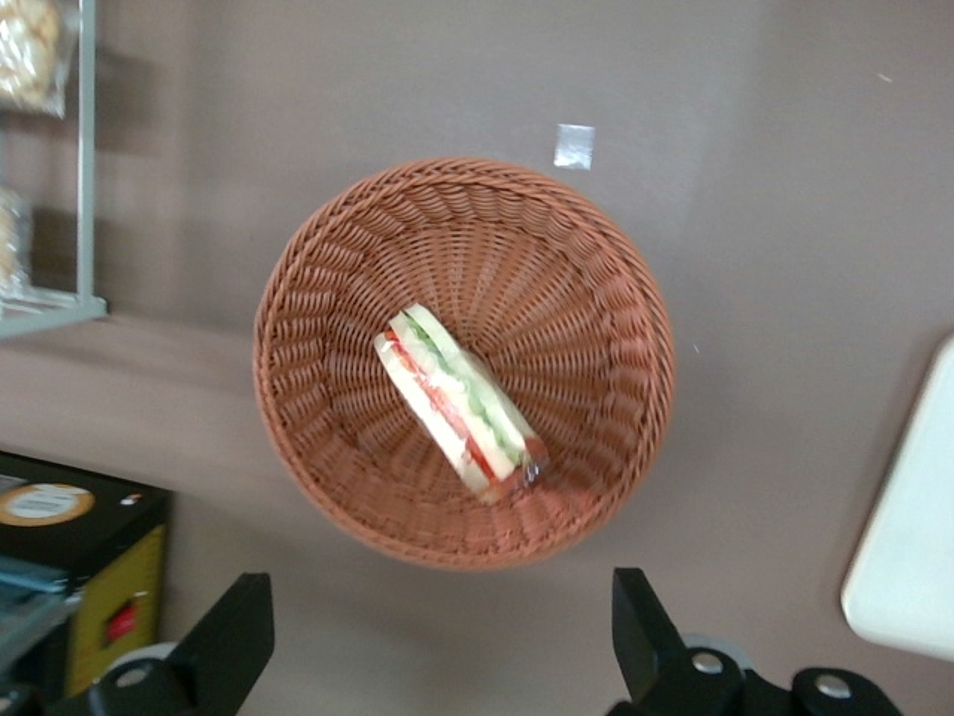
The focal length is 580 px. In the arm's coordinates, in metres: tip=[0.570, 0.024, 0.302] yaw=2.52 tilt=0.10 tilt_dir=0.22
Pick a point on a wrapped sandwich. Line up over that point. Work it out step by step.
Wrapped sandwich: at (455, 404)
Spot straight below the gripper: (487, 346)
Error right in the image ≈ -0.017 m
Error up in the image ≈ -0.023 m
Image right, in the arm's axes = (cos(yaw), sin(yaw)) = (cos(2.52), sin(2.52)) = (-0.813, 0.582)
Image up, in the arm's axes = (-sin(yaw), cos(yaw)) = (-0.582, -0.813)
Move = error right × image right + error up × image up = -0.017 × (-0.813, 0.582) + (-0.023) × (-0.582, -0.813) = (0.027, 0.009) m
Target = tip + move = (0.570, 0.024) + (0.027, 0.009) = (0.597, 0.033) m
Length of the move = √(0.027² + 0.009²) = 0.028 m
Lined up before the move (within 0.02 m)? 0.028 ≥ 0.02, so no
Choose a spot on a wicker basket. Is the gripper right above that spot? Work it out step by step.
Wicker basket: at (321, 285)
Spot straight below the gripper: (487, 346)
Error right in the image ≈ -0.120 m
Error up in the image ≈ 0.048 m
Image right, in the arm's axes = (cos(yaw), sin(yaw)) = (cos(2.52), sin(2.52)) = (-0.813, 0.582)
Image up, in the arm's axes = (-sin(yaw), cos(yaw)) = (-0.582, -0.813)
Move = error right × image right + error up × image up = -0.120 × (-0.813, 0.582) + 0.048 × (-0.582, -0.813) = (0.070, -0.109) m
Target = tip + move = (0.570, 0.024) + (0.070, -0.109) = (0.640, -0.085) m
Length of the move = √(0.070² + (-0.109)²) = 0.130 m
Lined up (within 0.02 m)? 0.130 ≥ 0.02, so no
